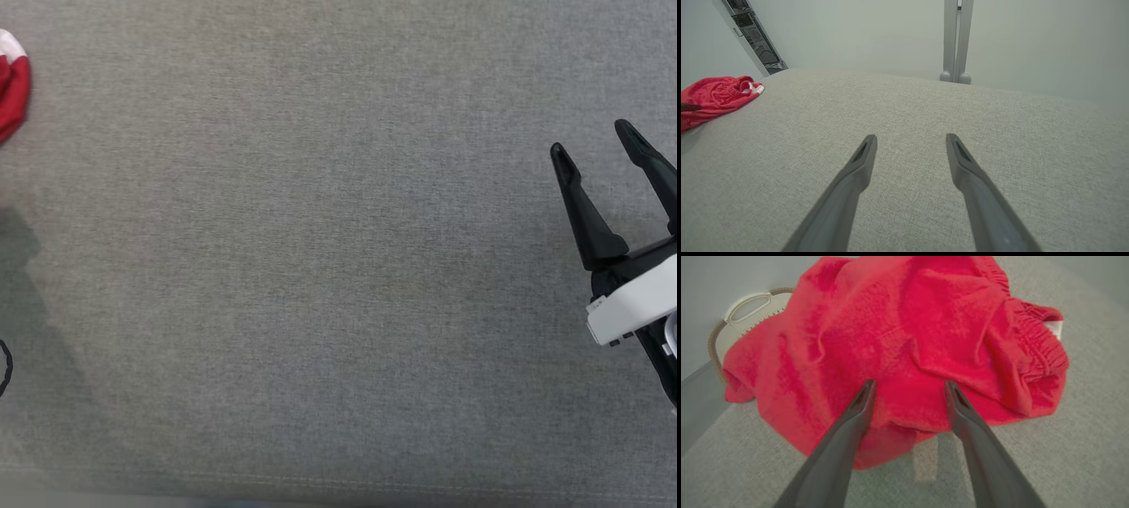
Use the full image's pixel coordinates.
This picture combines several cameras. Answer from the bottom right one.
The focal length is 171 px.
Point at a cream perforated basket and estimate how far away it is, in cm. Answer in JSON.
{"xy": [748, 308], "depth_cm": 40.3}
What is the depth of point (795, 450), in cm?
11.3
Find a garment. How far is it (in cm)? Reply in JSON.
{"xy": [905, 333], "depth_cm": 10.9}
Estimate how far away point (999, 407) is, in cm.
11.2
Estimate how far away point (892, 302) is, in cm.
10.7
